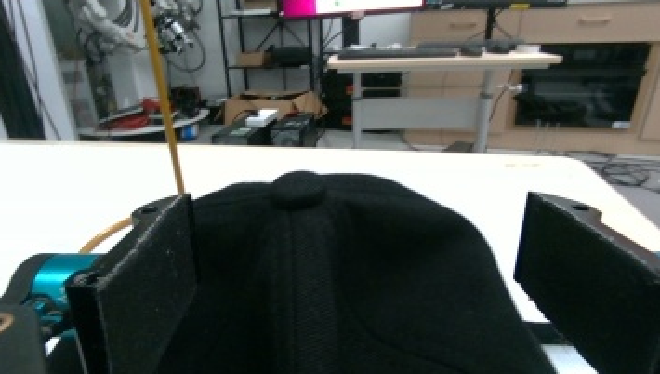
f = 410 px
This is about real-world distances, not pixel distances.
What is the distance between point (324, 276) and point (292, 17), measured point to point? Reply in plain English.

My estimate is 6.0 ft.

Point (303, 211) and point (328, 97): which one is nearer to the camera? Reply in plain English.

Pretty sure it's point (303, 211).

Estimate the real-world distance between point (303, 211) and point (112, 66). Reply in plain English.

Just about 11.3 ft.

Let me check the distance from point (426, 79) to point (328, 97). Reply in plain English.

Around 2.6 ft.

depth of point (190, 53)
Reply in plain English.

11.3 ft or so.

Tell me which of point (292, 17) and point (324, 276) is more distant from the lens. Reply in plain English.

Point (292, 17), I'd say.

